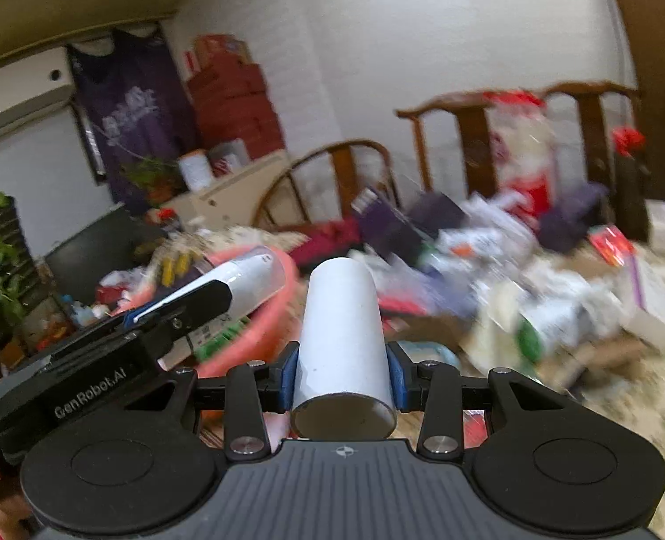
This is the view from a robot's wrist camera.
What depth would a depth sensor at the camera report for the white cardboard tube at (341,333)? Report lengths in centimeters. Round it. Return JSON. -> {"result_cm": 12}
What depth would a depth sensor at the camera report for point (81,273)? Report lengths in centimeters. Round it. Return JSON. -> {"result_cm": 111}
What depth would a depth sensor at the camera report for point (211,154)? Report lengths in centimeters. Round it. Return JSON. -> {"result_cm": 143}
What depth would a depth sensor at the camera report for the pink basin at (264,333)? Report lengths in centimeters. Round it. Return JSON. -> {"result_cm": 31}
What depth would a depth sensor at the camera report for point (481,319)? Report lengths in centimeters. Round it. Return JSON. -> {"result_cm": 33}
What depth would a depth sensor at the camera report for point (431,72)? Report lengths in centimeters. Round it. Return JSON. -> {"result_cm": 116}
